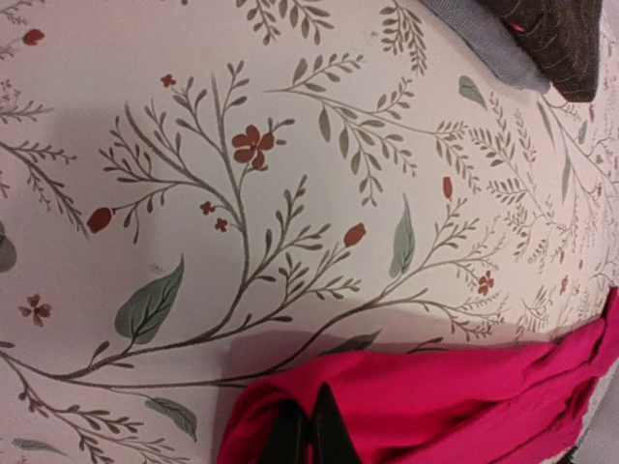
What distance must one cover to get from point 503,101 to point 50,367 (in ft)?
0.747

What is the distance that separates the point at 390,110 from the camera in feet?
0.377

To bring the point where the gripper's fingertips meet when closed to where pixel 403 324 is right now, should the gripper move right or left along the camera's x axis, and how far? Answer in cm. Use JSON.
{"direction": "right", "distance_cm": 4.2}

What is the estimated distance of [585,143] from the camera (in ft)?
0.646

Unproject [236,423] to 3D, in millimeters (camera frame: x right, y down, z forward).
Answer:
(-26, 74, 107)

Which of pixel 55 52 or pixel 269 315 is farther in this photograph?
pixel 269 315

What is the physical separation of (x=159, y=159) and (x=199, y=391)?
80mm

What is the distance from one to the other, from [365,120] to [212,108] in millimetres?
53

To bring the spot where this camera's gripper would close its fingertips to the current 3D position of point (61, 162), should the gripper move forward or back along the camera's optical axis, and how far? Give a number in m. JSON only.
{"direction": "back", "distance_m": 0.019}

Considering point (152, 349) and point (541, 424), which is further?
point (541, 424)

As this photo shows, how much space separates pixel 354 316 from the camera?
0.408ft

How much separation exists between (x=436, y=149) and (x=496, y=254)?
74mm

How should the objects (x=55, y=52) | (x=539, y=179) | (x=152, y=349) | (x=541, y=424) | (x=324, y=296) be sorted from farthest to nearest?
(x=541, y=424), (x=539, y=179), (x=324, y=296), (x=152, y=349), (x=55, y=52)

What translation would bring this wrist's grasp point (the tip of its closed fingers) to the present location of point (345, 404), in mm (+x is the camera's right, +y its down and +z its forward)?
(15, 20, 26)

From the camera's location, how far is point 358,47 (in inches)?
4.15

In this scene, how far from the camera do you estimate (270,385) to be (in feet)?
0.342

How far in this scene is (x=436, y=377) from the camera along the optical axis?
0.140m

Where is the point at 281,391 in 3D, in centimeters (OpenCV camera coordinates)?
(-0.8, 5.5, 10.2)

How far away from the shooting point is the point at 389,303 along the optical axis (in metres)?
0.130

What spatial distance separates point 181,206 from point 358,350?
3.50 inches

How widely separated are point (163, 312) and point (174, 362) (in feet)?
0.062

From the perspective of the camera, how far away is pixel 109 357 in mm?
89

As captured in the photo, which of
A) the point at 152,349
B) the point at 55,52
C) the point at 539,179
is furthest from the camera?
the point at 539,179

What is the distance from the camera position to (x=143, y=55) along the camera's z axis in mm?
79

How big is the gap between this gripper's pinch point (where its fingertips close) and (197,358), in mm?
39

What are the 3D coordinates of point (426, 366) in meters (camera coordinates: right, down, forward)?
(0.055, 0.064, 0.136)
